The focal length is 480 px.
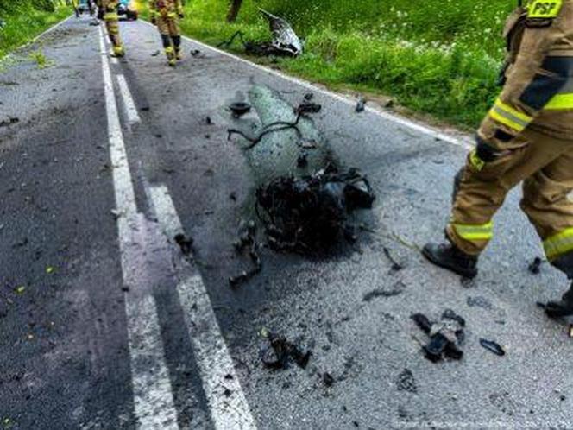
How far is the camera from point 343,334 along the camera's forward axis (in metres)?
2.75

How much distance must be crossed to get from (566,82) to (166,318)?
2.50 metres

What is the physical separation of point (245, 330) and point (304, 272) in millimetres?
701

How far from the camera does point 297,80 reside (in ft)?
30.2

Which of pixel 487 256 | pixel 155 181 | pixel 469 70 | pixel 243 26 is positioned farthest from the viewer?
pixel 243 26

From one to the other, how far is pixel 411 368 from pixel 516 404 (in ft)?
1.66

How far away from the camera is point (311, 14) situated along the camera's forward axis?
822 inches

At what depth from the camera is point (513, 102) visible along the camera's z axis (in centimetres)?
242

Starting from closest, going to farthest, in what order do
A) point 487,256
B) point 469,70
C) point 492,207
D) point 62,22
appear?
1. point 492,207
2. point 487,256
3. point 469,70
4. point 62,22

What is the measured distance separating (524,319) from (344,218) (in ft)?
4.90

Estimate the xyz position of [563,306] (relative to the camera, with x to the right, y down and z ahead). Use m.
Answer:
(1.61, 0.53, 2.80)

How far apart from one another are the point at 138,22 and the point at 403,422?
101 ft

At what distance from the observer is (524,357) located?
2.59 meters

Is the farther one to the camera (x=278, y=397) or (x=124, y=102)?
(x=124, y=102)

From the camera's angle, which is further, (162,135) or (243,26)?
(243,26)

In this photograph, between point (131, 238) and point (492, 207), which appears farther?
point (131, 238)

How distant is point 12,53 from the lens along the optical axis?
15.5 metres

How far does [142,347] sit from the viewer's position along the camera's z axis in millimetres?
2668

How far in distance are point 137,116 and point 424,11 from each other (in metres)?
12.3

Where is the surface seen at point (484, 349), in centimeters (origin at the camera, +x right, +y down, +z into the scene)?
(108, 73, 264)

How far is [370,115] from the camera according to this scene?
6.85 meters

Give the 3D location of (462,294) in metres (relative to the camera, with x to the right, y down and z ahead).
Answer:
(1.12, 0.50, 3.09)

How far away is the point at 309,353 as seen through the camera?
2.58 meters
